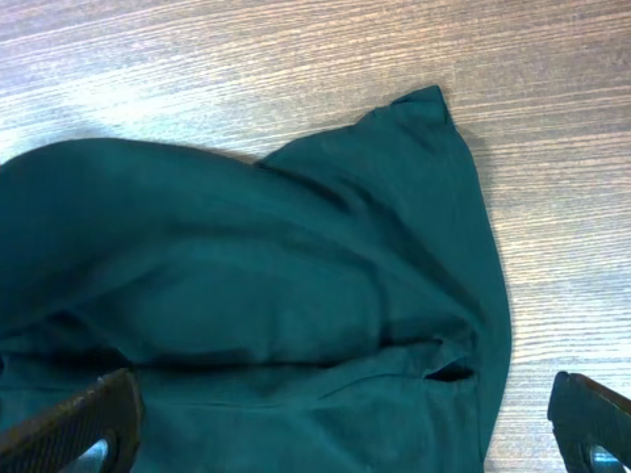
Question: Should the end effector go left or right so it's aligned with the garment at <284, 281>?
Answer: left

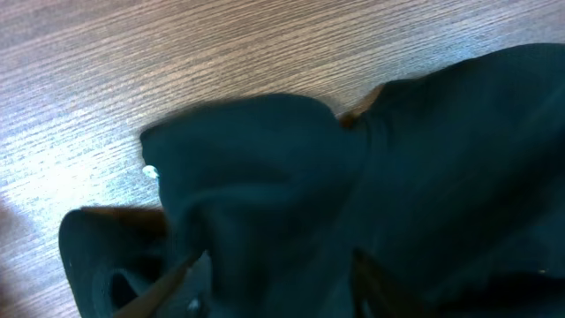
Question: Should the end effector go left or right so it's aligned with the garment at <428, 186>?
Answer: right

